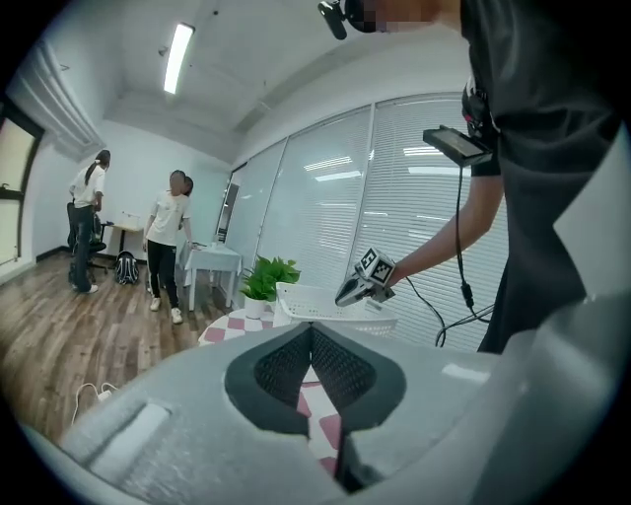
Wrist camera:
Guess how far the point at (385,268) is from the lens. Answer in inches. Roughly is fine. 14
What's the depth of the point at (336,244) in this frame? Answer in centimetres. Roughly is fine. 100
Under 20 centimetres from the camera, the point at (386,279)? no
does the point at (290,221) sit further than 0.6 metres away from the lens yes
